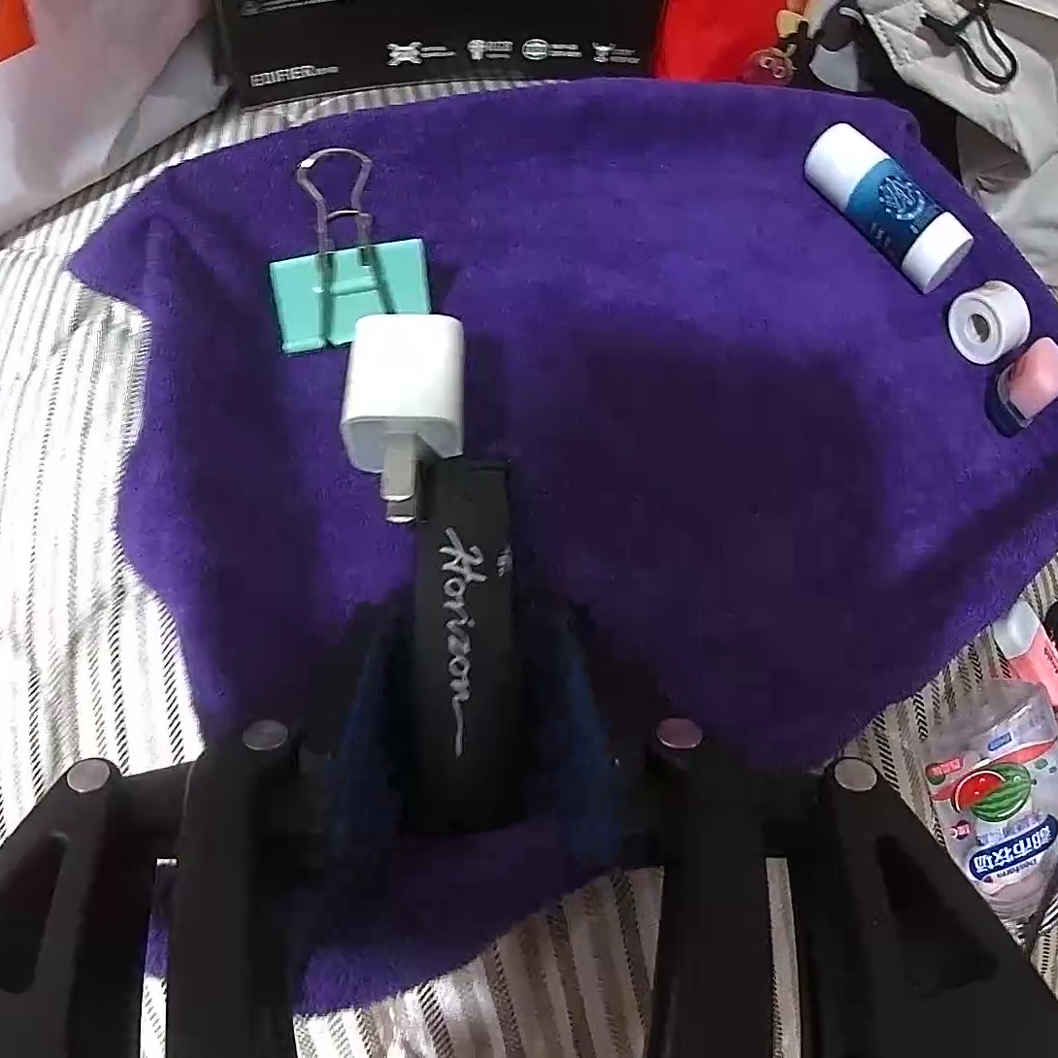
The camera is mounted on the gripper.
Should a rope on the teal binder clip be pulled rightwards to centre it in the frame?
yes
Measuring x from the photo's centre, increasing to the left, is the teal binder clip's horizontal error positive or negative?
positive
